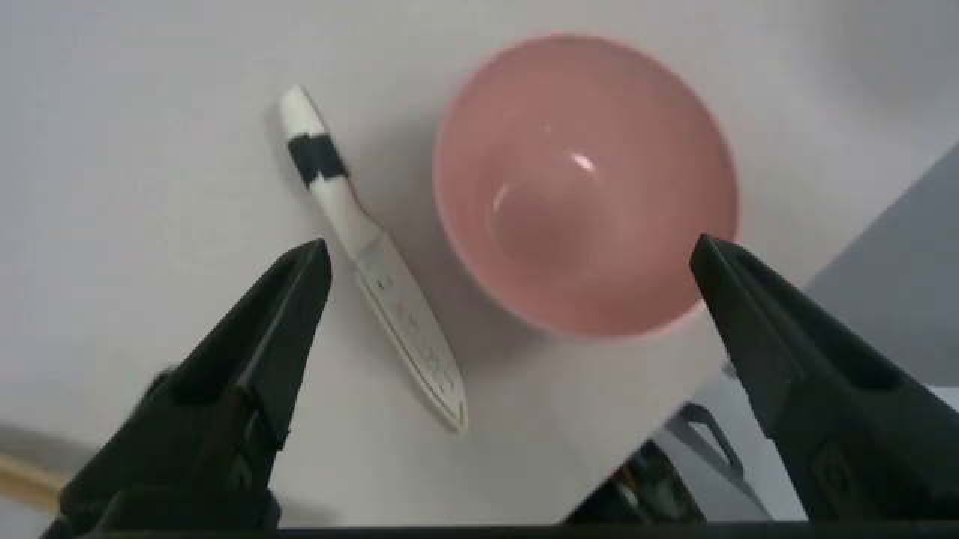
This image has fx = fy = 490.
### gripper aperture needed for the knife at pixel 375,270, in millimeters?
around 26 millimeters

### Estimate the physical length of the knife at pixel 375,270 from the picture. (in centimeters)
around 20.6 centimeters

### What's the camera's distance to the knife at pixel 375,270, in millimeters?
around 260 millimeters

